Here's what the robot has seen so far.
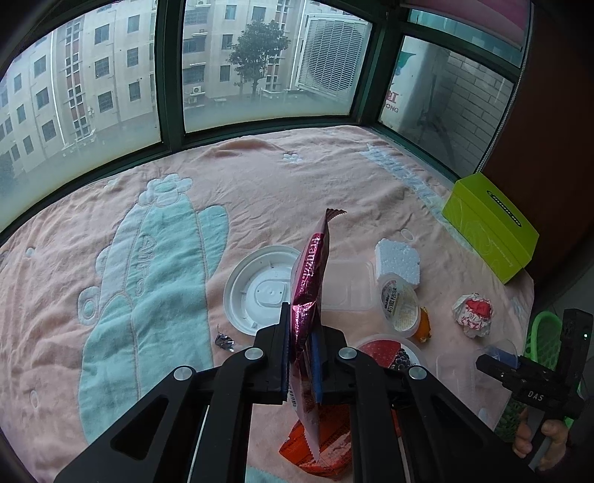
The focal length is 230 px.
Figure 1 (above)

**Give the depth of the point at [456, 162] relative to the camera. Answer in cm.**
91.9cm.

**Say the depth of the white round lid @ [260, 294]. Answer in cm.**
22.6cm.

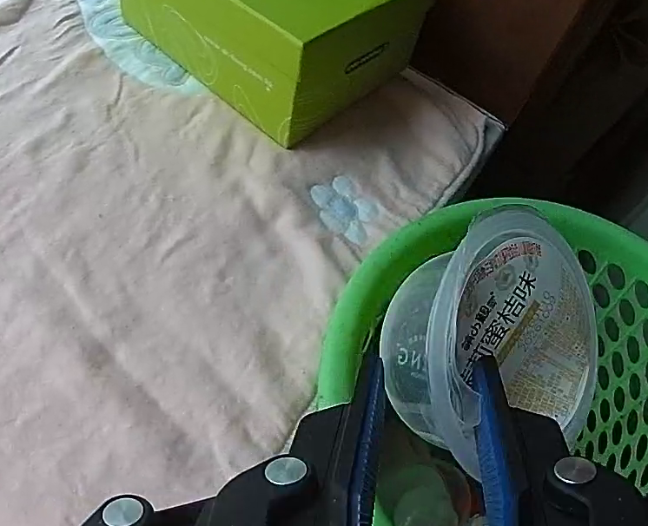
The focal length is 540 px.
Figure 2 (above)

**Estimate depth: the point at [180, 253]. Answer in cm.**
28.2cm.

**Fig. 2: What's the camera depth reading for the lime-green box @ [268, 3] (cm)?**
28.2cm.

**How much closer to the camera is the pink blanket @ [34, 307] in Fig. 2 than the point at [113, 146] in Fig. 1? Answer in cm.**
9.4cm.

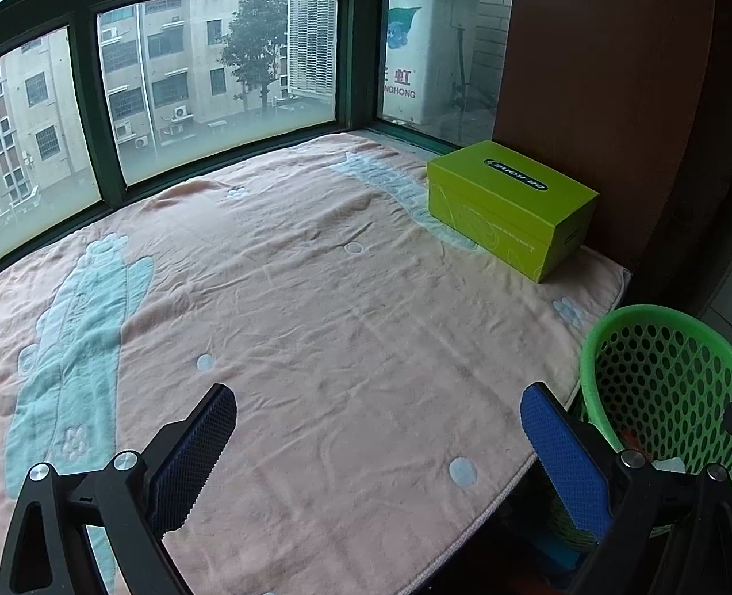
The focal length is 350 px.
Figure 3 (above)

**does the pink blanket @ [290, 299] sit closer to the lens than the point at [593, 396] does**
No.

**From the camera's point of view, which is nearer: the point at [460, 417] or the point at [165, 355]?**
The point at [460, 417].

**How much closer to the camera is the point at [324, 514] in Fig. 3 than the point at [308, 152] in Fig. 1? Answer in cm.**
25.0cm.

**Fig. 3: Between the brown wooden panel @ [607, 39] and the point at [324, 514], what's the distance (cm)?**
60.1cm.

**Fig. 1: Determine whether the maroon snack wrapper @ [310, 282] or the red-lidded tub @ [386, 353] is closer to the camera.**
The maroon snack wrapper.

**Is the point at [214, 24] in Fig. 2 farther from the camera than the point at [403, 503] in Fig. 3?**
Yes.

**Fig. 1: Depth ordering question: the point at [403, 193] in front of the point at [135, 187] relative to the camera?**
No.

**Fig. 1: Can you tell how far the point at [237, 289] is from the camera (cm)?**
23.6cm.

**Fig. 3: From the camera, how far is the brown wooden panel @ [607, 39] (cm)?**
28.5cm.

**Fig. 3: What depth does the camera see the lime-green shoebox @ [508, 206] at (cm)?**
38.2cm.

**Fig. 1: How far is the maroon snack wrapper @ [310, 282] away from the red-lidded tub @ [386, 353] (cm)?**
13.2cm.

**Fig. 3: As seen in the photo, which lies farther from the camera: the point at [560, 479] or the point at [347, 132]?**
The point at [347, 132].

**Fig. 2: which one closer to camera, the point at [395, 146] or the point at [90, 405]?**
The point at [90, 405].

